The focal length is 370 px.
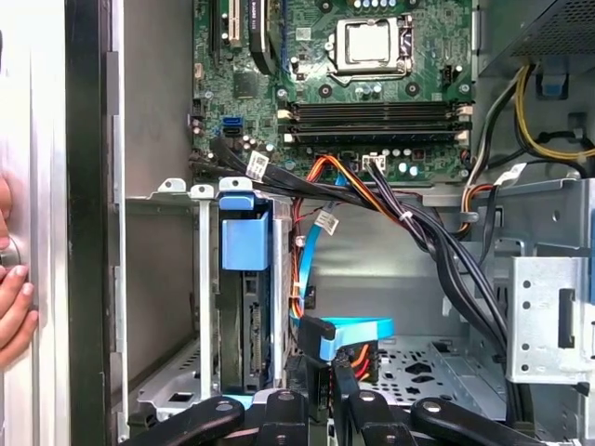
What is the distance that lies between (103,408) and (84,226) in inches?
3.61

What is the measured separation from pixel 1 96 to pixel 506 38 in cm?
46.9

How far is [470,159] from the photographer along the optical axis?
0.31 m

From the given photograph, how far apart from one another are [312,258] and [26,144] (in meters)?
0.32

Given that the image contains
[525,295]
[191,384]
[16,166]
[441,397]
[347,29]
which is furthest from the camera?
[16,166]

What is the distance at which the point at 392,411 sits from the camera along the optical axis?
0.11 metres

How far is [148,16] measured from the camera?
255 millimetres

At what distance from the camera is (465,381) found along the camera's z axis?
257 millimetres

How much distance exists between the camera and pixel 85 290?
180 mm

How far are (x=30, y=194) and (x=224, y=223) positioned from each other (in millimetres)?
302

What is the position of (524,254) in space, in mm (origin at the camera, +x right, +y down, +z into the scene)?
(141, 17, 226)

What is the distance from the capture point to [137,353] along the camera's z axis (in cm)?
23.1

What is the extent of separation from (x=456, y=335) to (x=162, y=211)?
278 millimetres

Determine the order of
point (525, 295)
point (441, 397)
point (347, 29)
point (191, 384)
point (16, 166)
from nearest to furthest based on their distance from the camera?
point (525, 295) → point (191, 384) → point (441, 397) → point (347, 29) → point (16, 166)

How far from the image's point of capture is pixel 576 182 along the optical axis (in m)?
0.18

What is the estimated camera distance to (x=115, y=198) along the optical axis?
0.18 m

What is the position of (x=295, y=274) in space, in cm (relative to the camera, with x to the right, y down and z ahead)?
(-0.2, 3.5, 26.9)

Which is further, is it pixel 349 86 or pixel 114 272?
pixel 349 86

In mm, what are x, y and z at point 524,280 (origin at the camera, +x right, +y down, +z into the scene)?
(107, 25, 172)

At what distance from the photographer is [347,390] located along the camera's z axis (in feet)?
0.39

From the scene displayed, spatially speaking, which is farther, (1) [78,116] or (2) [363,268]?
(2) [363,268]

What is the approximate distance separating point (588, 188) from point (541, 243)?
0.05m

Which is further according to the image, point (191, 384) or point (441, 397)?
point (441, 397)
